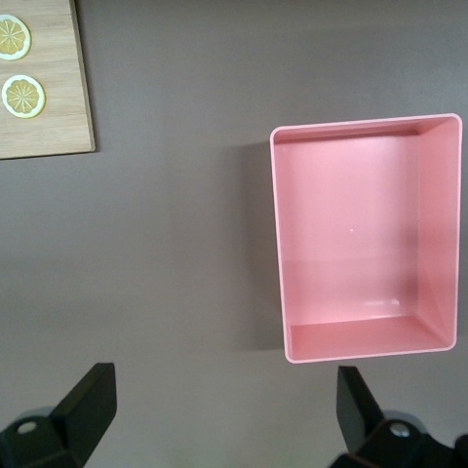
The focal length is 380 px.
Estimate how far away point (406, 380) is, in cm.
64.3
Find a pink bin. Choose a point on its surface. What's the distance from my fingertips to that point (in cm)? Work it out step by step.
Where the fingertips would meet: pixel (230, 372), depth ~ 16.4 cm
Pink bin: pixel (368, 189), depth ~ 57.8 cm
Forward = object depth - fingertip depth = 57.8 - 16.4 = 41.4 cm
Right of the fingertips ~ 18.4 cm
Down from the fingertips ~ -13.0 cm
Total distance = sqrt(forward**2 + right**2 + down**2) = sqrt(41.4**2 + 18.4**2 + (-13.0)**2) = 47.1 cm
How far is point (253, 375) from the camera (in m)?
0.64
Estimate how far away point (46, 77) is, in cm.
53.3
